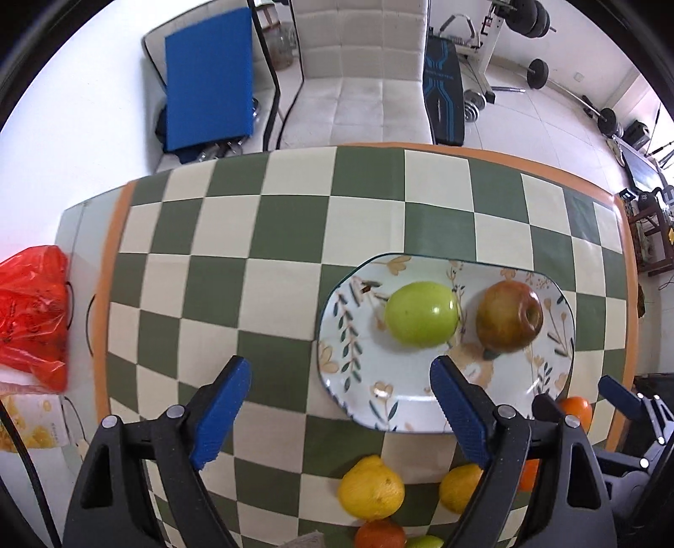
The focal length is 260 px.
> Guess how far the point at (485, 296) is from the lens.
200 mm
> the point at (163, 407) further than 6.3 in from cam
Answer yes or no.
yes
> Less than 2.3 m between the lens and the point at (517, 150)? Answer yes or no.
yes
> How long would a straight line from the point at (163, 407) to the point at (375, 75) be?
990 mm
